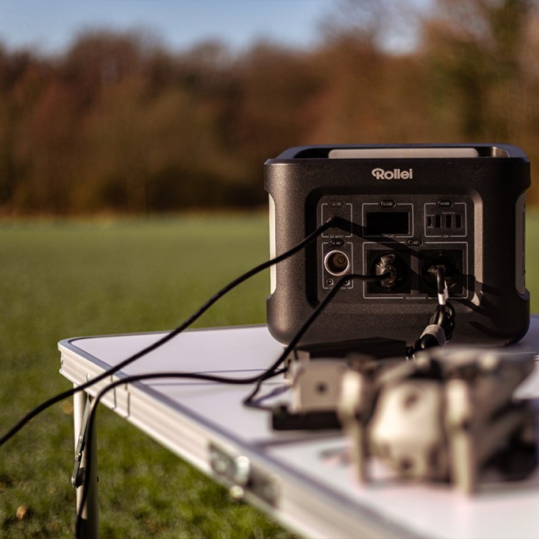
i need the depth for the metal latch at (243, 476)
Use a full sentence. The camera sees the metal latch at (243, 476) at a depth of 42.9 in.
